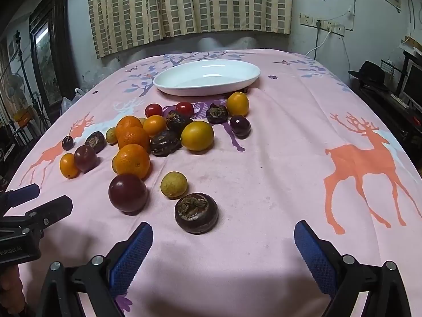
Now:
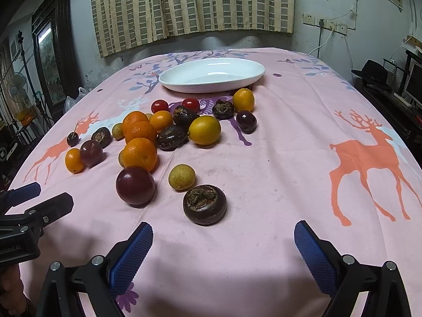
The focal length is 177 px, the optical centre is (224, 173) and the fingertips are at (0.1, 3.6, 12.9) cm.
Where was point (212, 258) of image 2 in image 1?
[205, 264]
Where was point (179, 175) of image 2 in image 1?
[171, 183]
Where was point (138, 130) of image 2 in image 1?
[130, 135]
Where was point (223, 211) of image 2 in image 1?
[214, 220]
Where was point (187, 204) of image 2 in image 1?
[178, 213]
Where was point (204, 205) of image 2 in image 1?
[195, 214]
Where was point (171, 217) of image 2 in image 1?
[163, 224]
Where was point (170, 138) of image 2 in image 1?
[163, 143]
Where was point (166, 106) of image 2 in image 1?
[160, 109]
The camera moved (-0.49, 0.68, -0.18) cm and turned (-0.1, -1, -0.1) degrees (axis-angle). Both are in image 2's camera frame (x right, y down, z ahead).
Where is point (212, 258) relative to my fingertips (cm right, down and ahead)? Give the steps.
Match in image 1: (205, 264)
Lens distortion: too large to triangulate
Depth ≈ 13.0 cm
Right of the camera ≈ -1.0 cm
Down from the camera ≈ 6.8 cm
Offset = (right, down, depth) - fingertips = (-1.0, 6.8, 13.0) - (0.1, 3.6, 12.9) = (-1.1, 3.2, 0.1) cm
Between the fingers? no
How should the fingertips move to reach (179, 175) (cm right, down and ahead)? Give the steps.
Match in image 1: (171, 183)
Lens distortion: small
With the camera's turn undone = (171, 183) rotated by (0.1, 1, 0.1) degrees = (174, 183)
Parallax in y = 183 - 175 = 8 px, too small to triangulate
Depth ≈ 16.7 cm
Right of the camera = (x - centre x) * depth / focal length = (179 - 224) * 16.7 / 177 = -4.2 cm
Down from the camera = (y - centre y) * depth / focal length = (175 - 173) * 16.7 / 177 = 0.2 cm
Offset = (right, down, depth) - fingertips = (-4.2, 0.2, 16.7) - (0.1, 3.6, 12.9) = (-4.3, -3.4, 3.8) cm
Between the fingers? no
